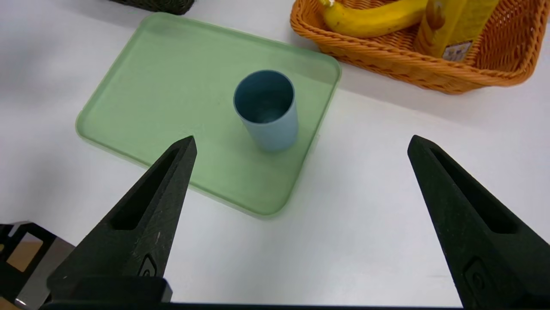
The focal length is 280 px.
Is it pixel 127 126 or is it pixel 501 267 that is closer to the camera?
pixel 501 267

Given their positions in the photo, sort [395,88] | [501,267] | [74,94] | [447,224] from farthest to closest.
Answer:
[74,94], [395,88], [447,224], [501,267]

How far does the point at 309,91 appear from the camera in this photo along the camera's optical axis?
1.405 ft

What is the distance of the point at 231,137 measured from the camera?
1.378ft

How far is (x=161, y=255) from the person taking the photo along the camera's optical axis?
8.3cm

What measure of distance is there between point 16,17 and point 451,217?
2.733 ft

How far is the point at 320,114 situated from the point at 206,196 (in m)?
0.205

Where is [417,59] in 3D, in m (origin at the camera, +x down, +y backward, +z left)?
(-0.115, -0.327, -0.165)

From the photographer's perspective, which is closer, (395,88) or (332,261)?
(332,261)

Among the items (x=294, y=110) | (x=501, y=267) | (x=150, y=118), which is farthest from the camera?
(x=150, y=118)

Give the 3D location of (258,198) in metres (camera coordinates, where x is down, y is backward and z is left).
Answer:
(0.057, -0.384, 0.025)

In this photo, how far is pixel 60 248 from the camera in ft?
1.613

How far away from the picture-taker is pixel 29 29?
0.563 meters

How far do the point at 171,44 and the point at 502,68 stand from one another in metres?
0.500

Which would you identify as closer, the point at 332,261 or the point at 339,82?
the point at 332,261

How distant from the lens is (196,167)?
41.2 centimetres

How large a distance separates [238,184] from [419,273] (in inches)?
10.00

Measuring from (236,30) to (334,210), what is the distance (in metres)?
0.350

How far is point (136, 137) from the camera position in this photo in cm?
44.3

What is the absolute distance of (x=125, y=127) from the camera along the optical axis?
45.2 cm

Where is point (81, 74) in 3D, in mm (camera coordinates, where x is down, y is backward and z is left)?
(-151, -505, 357)

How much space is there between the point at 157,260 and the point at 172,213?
0.053ft

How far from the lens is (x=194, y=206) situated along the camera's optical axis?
0.395 m
